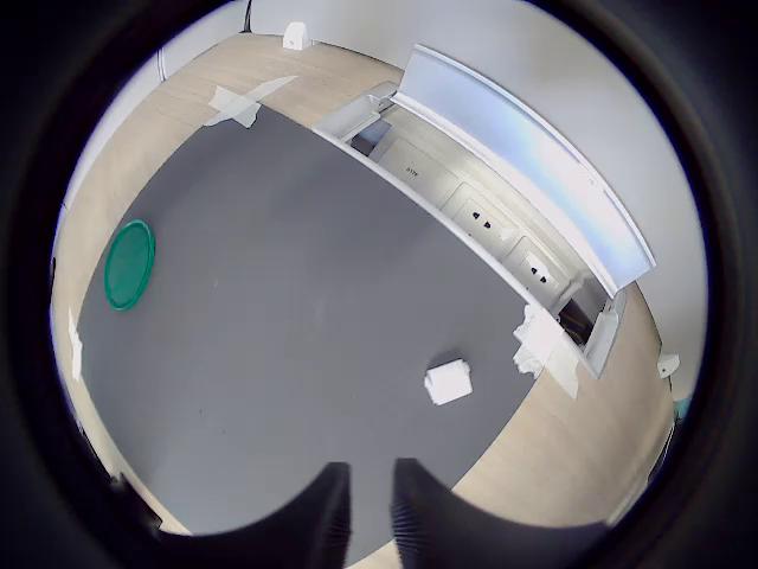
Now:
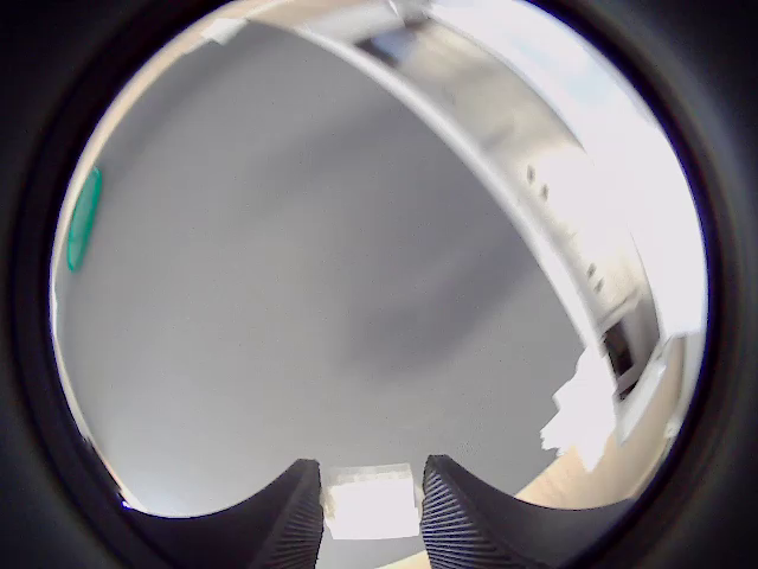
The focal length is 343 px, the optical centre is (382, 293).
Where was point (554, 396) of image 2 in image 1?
[514, 336]
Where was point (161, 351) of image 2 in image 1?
[251, 349]
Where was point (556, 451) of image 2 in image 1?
[531, 377]
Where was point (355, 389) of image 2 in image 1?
[391, 344]
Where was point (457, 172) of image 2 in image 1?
[424, 217]
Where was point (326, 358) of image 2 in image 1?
[371, 328]
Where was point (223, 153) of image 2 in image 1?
[285, 218]
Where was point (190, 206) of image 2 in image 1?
[267, 251]
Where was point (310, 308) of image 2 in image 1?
[359, 301]
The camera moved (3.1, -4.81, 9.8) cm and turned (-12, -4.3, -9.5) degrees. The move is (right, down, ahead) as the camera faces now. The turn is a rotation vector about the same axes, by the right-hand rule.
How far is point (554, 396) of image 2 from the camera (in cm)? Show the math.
Match in image 1: (514, 336)
Lens distortion: too large to triangulate
Estimated depth ≈ 13.0 cm
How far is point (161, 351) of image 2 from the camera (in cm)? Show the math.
Match in image 1: (251, 349)
Lens distortion: too large to triangulate
Estimated depth ≈ 11.9 cm
